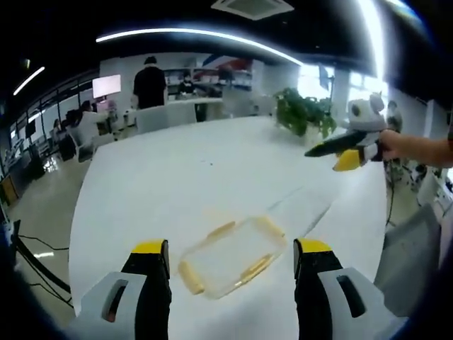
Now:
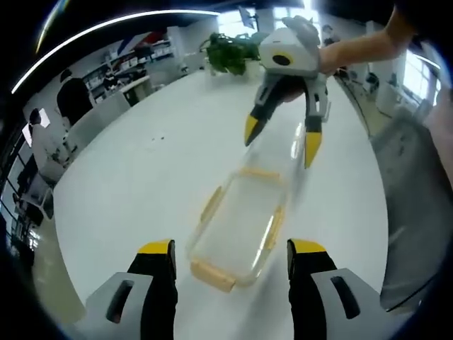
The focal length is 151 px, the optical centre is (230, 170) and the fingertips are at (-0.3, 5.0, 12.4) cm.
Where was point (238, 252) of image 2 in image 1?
[218, 271]
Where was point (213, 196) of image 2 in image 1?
[224, 226]
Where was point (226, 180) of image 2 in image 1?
[241, 220]
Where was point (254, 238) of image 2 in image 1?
[236, 267]
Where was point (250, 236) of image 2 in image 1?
[234, 265]
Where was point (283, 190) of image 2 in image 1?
[279, 248]
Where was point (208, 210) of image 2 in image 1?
[216, 234]
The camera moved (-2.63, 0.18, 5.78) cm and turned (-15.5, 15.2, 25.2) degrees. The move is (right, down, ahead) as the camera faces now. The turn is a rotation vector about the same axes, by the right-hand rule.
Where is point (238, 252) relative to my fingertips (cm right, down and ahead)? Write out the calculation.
Match in image 1: (218, 271)
Lens distortion: too large to triangulate
Estimated depth ≈ 18.1 cm
Right of the camera ≈ 1.0 cm
Down from the camera ≈ 11.1 cm
Offset = (right, down, depth) - fingertips = (1.0, 11.1, 18.1) - (-0.3, 5.0, 12.4) = (1.3, 6.1, 5.7) cm
Between the fingers? no
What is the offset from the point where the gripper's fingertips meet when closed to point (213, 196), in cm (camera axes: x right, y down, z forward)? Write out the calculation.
Match in image 1: (224, 226)
Lens distortion: too large to triangulate
Estimated depth ≈ 21.0 cm
Right of the camera = (x - centre x) × depth / focal length = (213 - 230) × 21.0 / 151 = -2.4 cm
Down from the camera = (y - centre y) × depth / focal length = (196 - 170) × 21.0 / 151 = 3.6 cm
Offset = (right, down, depth) - fingertips = (-2.4, 3.6, 21.0) - (-0.3, 5.0, 12.4) = (-2.1, -1.4, 8.6) cm
Between the fingers? no
